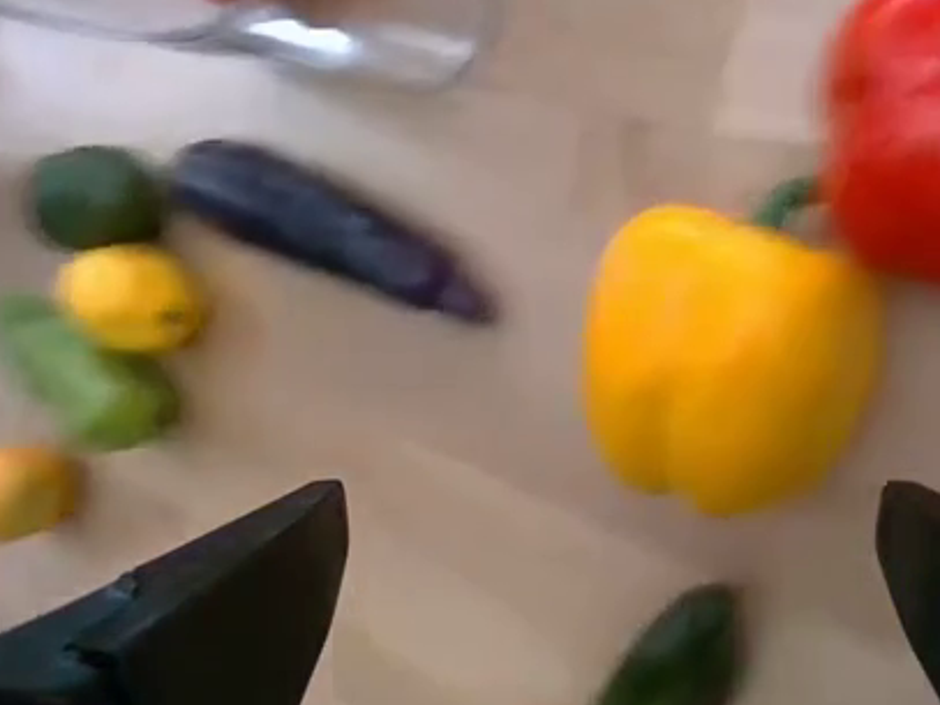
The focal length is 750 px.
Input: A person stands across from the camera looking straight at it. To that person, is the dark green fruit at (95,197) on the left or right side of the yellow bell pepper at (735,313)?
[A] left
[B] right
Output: [B]
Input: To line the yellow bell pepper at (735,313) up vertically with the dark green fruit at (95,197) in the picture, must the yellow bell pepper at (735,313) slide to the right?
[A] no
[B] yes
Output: [A]
